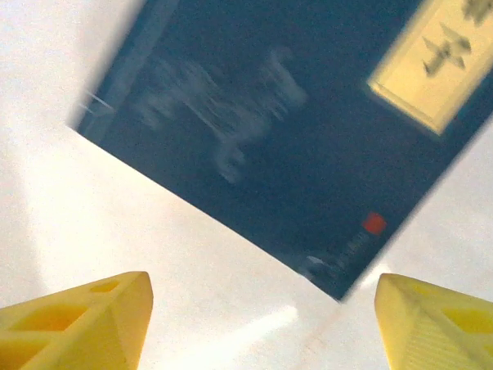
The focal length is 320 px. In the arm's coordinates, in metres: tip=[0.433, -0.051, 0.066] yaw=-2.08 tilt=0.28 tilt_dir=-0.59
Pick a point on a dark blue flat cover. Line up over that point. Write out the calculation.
Dark blue flat cover: at (270, 124)
Going straight down, the gripper lands at: (262, 239)
Gap right in the picture: about 0.003 m
Gap up in the picture: about 0.045 m
Picture right, in the arm's axes = (cos(yaw), sin(yaw)) = (cos(-2.08), sin(-2.08)) = (-0.487, -0.873)
Picture up, in the arm's axes = (-sin(yaw), cos(yaw)) = (0.873, -0.487)
Move = gap right * picture right + gap up * picture up = 0.003 * (-0.487, -0.873) + 0.045 * (0.873, -0.487) = (0.038, -0.025) m
Goal = tip + move = (0.433, -0.051) + (0.038, -0.025) = (0.471, -0.076) m
Distance to move = sqrt(0.038^2 + (-0.025)^2) = 0.045 m
Already lined up (within 0.02 m)? 0.045 >= 0.02, so no
